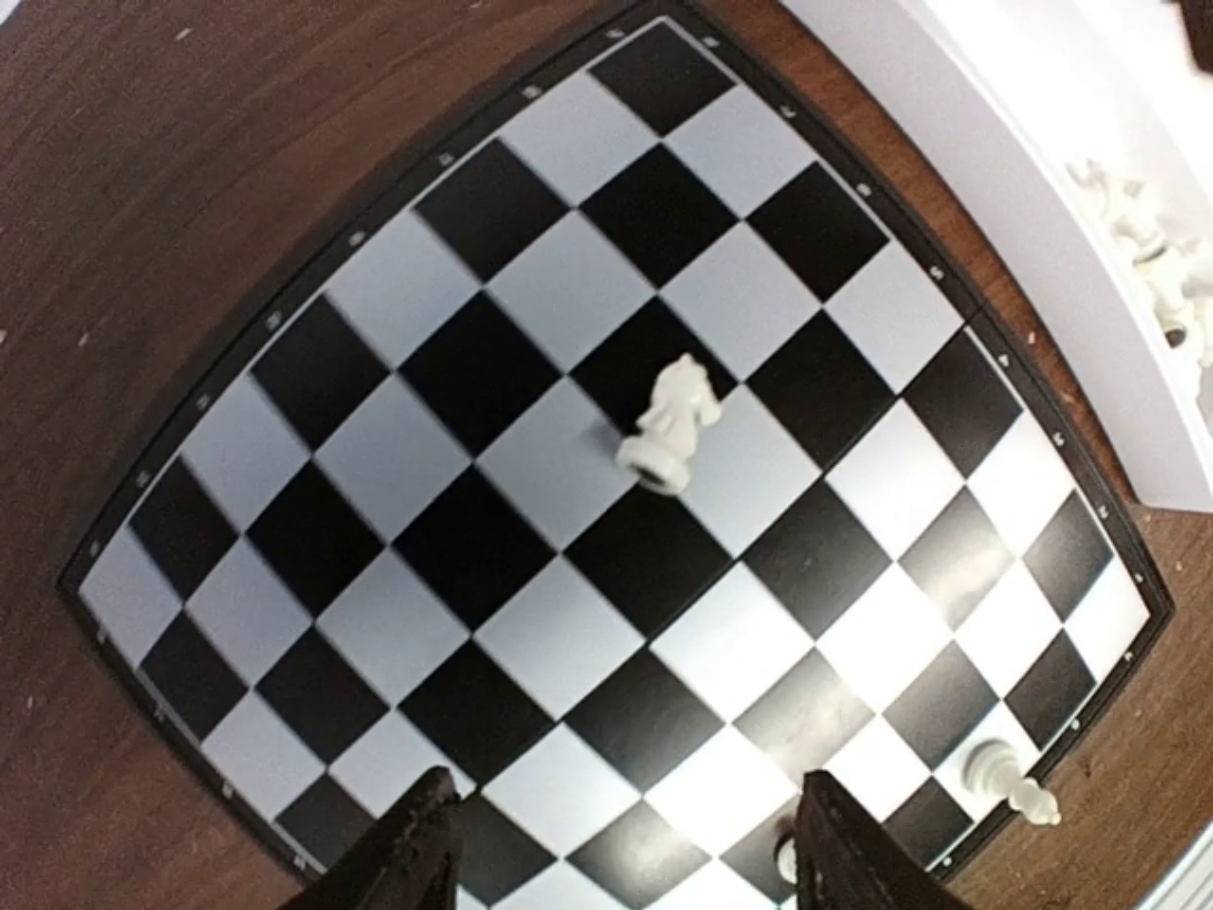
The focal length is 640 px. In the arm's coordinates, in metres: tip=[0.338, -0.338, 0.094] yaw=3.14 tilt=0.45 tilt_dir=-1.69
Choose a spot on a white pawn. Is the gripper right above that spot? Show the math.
White pawn: at (992, 776)
Spot straight below the gripper: (616, 684)
Offset right in the picture ~ 0.114 m
Offset up in the picture ~ -0.038 m
Picture right, in the arm's axes = (cos(yaw), sin(yaw)) = (cos(3.14), sin(3.14)) = (-1.000, 0.002)
Picture up, in the arm's axes = (-sin(yaw), cos(yaw)) = (-0.002, -1.000)
Move = offset right * picture right + offset up * picture up = 0.114 * (-1.000, 0.002) + (-0.038) * (-0.002, -1.000) = (-0.114, 0.038) m
Target = tip + move = (0.338, -0.338) + (-0.114, 0.038) = (0.224, -0.300) m
Length of the move = sqrt((-0.114)**2 + 0.038**2) = 0.120 m
Lined up (within 0.02 m)? 0.120 >= 0.02, so no
